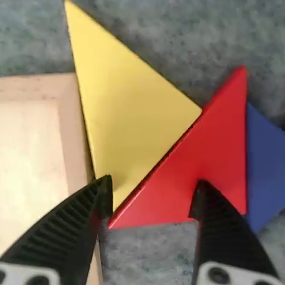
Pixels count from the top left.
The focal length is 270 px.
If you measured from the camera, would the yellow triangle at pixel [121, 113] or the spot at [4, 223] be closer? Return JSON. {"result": "yellow triangle at pixel [121, 113]"}
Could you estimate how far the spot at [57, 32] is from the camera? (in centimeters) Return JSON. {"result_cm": 10.9}
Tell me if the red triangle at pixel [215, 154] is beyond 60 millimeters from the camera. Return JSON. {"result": true}
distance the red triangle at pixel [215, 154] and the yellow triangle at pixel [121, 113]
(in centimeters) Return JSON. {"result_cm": 4.5}
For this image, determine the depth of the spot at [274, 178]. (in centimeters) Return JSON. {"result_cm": 12.4}
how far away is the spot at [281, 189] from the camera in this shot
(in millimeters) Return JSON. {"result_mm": 125}
